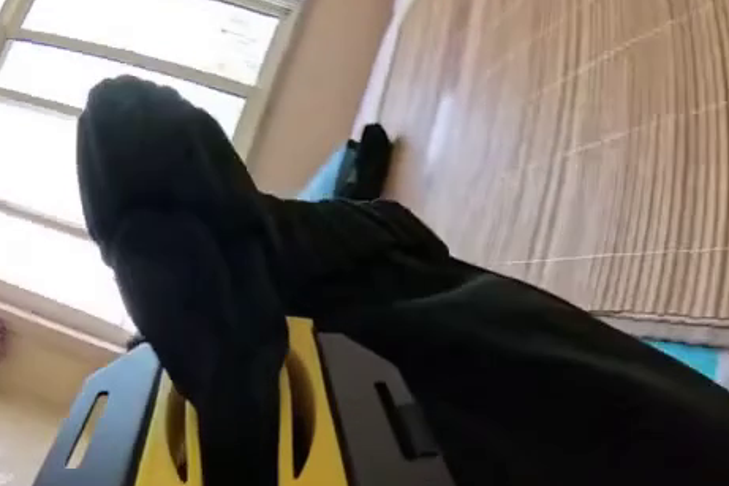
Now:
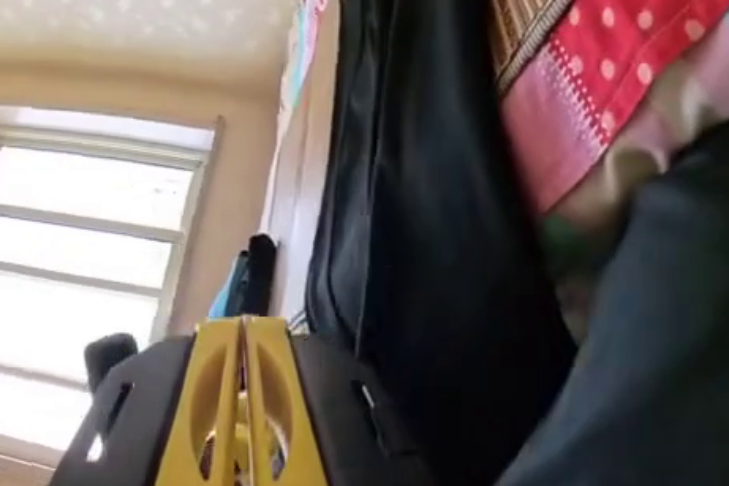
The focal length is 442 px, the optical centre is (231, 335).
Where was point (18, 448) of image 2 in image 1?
[51, 309]
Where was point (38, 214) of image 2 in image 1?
[91, 47]
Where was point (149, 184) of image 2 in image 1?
[225, 26]
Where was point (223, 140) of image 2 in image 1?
out of view
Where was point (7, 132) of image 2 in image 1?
out of view
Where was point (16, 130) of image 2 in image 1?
out of view
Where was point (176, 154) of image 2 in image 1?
out of view
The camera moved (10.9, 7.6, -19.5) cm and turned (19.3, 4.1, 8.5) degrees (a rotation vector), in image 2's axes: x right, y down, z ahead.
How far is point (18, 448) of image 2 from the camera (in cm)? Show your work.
Match in image 1: (51, 309)
Lens distortion: too large to triangulate
Depth ≈ 179.6 cm
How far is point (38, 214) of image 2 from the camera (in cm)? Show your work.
Match in image 1: (91, 47)
Lens distortion: too large to triangulate
Depth ≈ 216.5 cm
